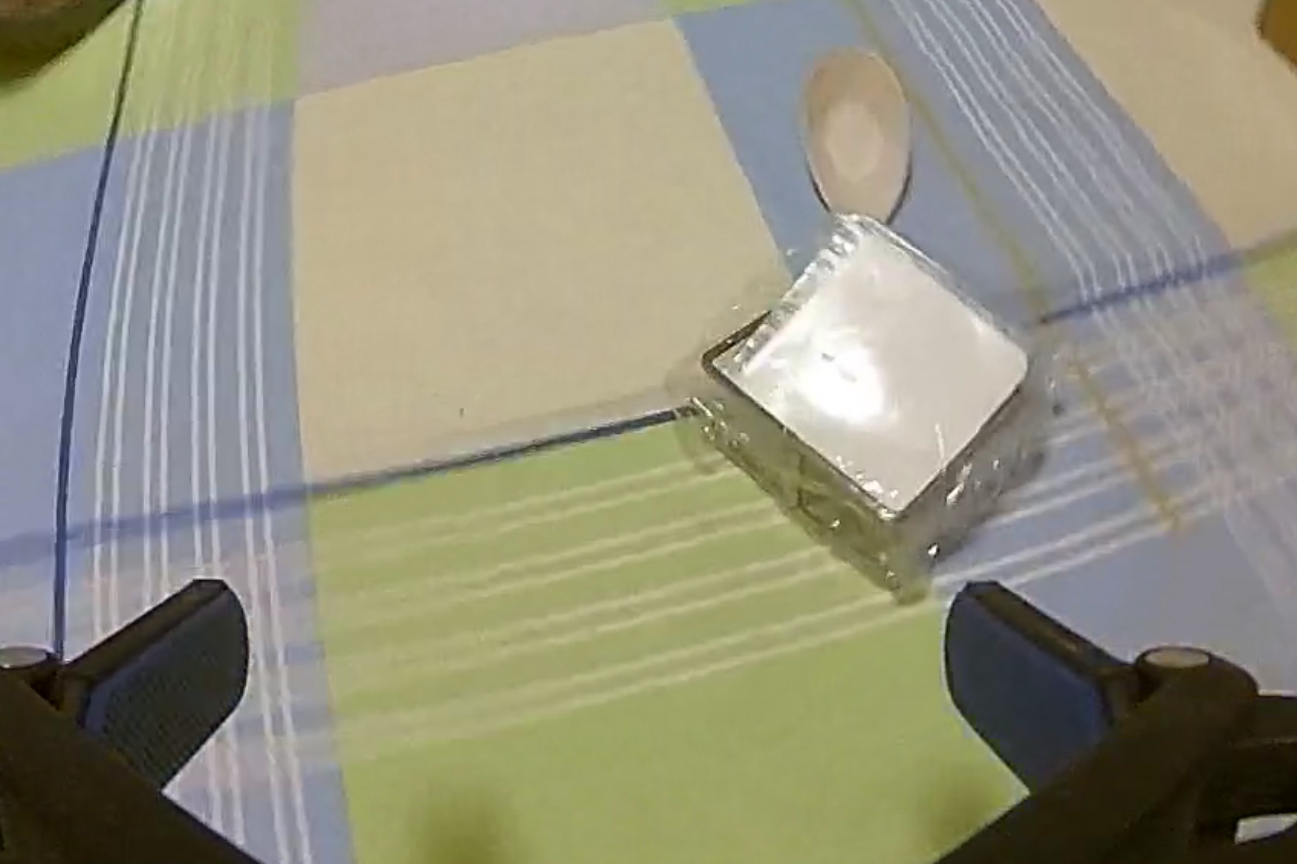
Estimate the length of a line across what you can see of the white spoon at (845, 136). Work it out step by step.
Physical span ≈ 3.4 cm
Endpoints: (804, 138), (911, 133)
Apparent span = √((911 − 804)² + (138 − 133)²) = 107 px
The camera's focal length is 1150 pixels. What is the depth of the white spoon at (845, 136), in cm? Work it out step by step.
Depth = focal length × physical span ÷ apparent span = 1150 × 3.4 ÷ 107 = 36.5 cm
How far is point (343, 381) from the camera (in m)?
0.317
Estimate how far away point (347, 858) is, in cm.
22.7
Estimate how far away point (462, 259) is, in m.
0.345
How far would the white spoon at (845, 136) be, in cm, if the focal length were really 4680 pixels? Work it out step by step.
Depth = focal length × physical span ÷ apparent span = 4680 × 3.4 ÷ 107 = 148.7 cm
